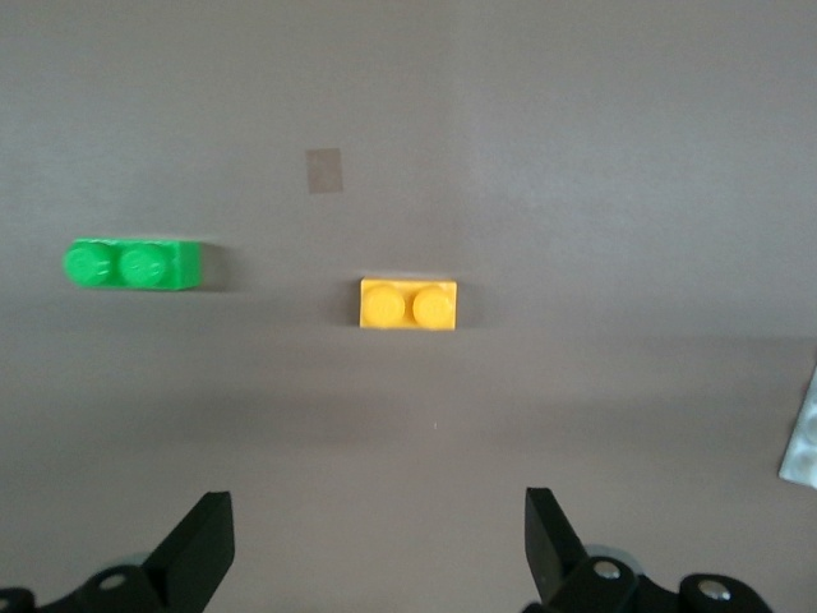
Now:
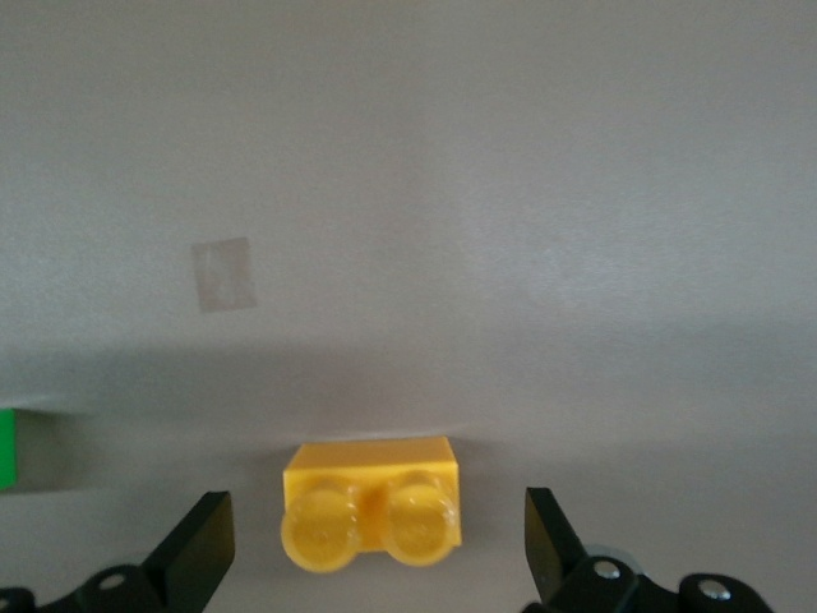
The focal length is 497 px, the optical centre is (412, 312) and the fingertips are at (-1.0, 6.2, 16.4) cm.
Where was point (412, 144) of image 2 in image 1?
[444, 96]
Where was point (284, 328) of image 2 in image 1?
[358, 206]
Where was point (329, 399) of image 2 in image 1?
[383, 250]
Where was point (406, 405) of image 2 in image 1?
[429, 258]
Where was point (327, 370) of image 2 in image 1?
[383, 234]
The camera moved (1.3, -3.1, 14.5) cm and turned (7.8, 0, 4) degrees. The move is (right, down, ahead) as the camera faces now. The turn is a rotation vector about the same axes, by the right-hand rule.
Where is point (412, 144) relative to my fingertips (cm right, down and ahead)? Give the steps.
In image 1: (444, 96)
Lens distortion: small, but the parallax is too slight for a reliable depth
Estimated depth: about 21.3 cm
Right of the camera = (x - centre x) * depth / focal length = (412 - 412) * 21.3 / 497 = 0.0 cm
Down from the camera = (y - centre y) * depth / focal length = (144 - 312) * 21.3 / 497 = -7.2 cm
Offset = (right, down, depth) - fingertips = (0.0, -7.2, 21.3) - (-1.0, 6.2, 16.4) = (1.0, -13.4, 4.9) cm
Between the fingers? no
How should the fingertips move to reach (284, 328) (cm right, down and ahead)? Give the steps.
In image 1: (358, 206)
Lens distortion: small
Without the rotation = (358, 206) rotated by (-7.8, 0, -4) degrees = (354, 279)
Shift in x = 354 - 284 = 70 px
Pixels from centre = 354 - 412 = -58 px
Depth = (focal length * move right - pixels from centre * move ahead) / shift = (497 * 1.3 - (-58) * 14.5) / 70 = (646.1 - (-841)) / 70 = 1487.1 / 70 = 21.2 cm
Right of the camera = (x - centre x) * depth / focal length = (284 - 412) * 21.2 / 497 = -5.5 cm
Down from the camera = (y - centre y) * depth / focal length = (328 - 312) * 21.2 / 497 = 0.7 cm
Offset = (right, down, depth) - fingertips = (-5.5, 0.7, 21.2) - (-1.0, 6.2, 16.4) = (-4.5, -5.5, 4.8) cm
Between the fingers? no
